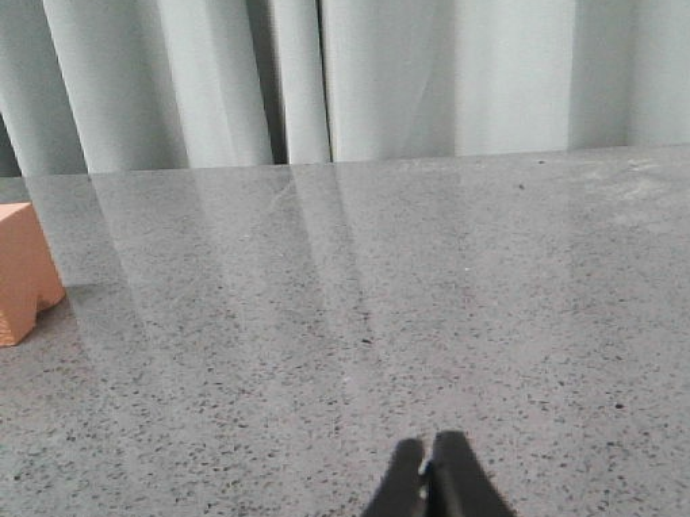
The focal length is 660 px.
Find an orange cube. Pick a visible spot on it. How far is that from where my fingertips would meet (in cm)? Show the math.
Where the fingertips would meet: at (445, 486), depth ≈ 11.7 cm
Orange cube: at (31, 288), depth ≈ 37.0 cm
Ahead = object depth - fingertip depth = 37.0 - 11.7 = 25.3 cm
Right of the fingertips ≈ -22.2 cm
Down from the fingertips ≈ -4.0 cm
Distance = √(ahead² + right² + down²) = √(25.3² + (-22.2)² + (-4.0)²) = 33.9 cm
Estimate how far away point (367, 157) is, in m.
0.655
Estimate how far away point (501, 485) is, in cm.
23.2
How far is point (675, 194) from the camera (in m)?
0.497
